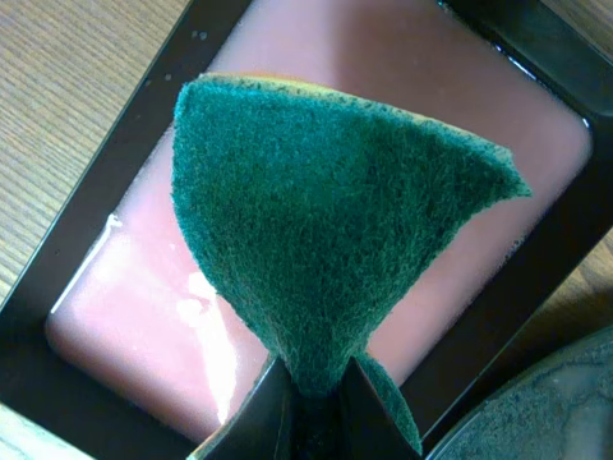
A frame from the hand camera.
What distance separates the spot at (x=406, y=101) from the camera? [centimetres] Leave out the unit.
19.7
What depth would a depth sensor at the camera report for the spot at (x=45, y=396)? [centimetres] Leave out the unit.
20.3
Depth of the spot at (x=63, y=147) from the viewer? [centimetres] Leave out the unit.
20.9
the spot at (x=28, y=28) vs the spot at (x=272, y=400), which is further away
spot at (x=28, y=28)
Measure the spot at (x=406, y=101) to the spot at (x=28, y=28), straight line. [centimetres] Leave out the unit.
18.4
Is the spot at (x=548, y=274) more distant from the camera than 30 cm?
No
